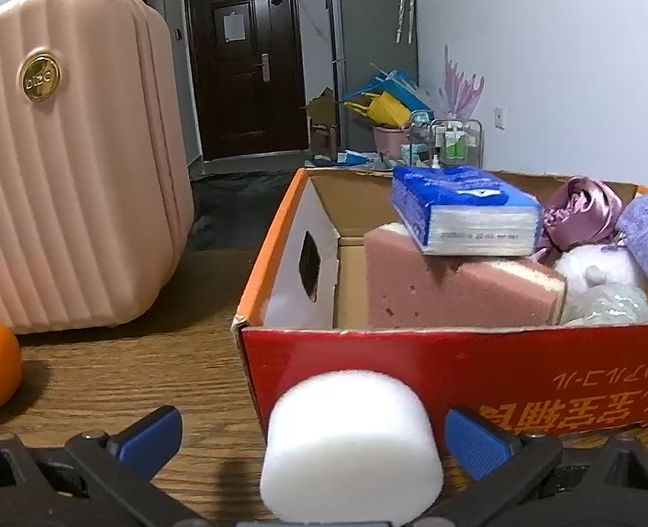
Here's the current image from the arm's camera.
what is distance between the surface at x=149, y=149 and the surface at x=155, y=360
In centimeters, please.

13.2 centimetres

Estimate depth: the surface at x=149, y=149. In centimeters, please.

24.0 centimetres

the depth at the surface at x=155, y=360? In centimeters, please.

23.5 centimetres

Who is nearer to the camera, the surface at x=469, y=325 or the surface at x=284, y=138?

the surface at x=469, y=325

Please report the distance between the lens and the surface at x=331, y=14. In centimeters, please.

241.2 centimetres

